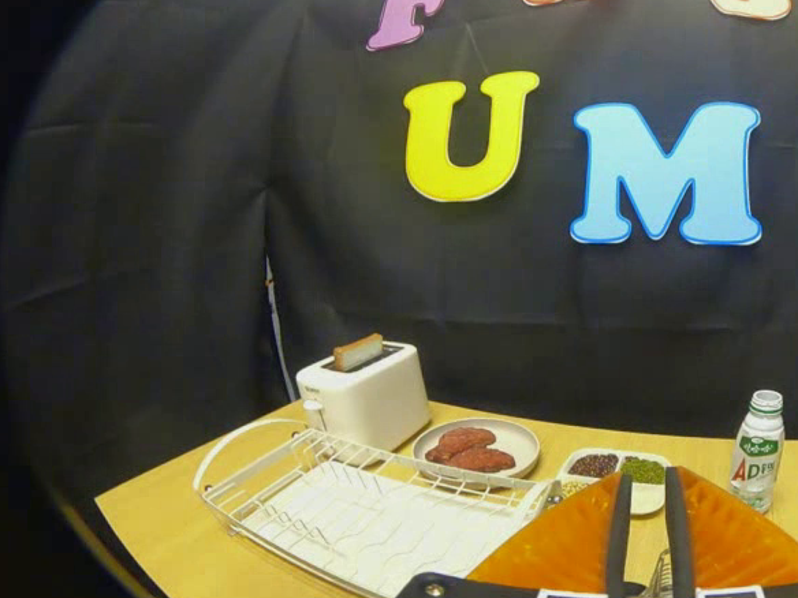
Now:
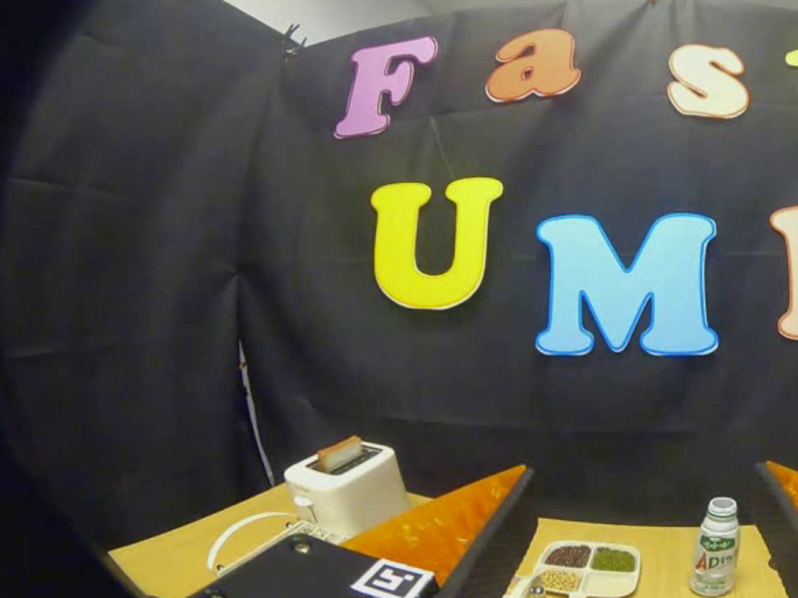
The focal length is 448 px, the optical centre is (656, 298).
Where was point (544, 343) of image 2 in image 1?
[579, 230]
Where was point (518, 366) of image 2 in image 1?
[551, 257]
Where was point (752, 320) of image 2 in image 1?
[796, 213]
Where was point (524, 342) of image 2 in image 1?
[558, 230]
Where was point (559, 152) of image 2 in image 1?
[597, 47]
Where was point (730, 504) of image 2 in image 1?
[775, 398]
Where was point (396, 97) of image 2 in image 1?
[430, 9]
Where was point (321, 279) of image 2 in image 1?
[351, 183]
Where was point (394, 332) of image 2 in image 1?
[423, 227]
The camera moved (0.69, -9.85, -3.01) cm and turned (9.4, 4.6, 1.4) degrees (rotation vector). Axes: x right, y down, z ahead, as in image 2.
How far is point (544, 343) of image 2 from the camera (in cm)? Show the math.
In image 1: (579, 230)
Lens distortion: too large to triangulate
Estimated depth ≈ 84.2 cm
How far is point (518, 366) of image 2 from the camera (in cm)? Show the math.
In image 1: (551, 257)
Lens distortion: too large to triangulate
Estimated depth ≈ 84.0 cm
